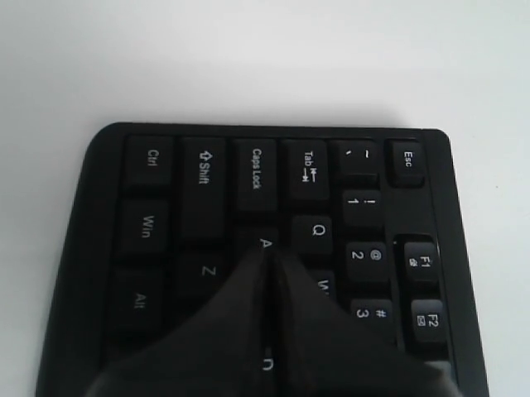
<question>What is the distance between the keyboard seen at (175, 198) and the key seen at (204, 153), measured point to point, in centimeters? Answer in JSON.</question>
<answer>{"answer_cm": 2.0}</answer>
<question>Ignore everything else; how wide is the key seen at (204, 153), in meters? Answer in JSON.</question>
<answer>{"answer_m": 0.015}</answer>
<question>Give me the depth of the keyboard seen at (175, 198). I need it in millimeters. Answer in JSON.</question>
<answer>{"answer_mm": 144}</answer>
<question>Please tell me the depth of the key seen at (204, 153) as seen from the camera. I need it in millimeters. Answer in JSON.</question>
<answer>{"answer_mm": 149}</answer>
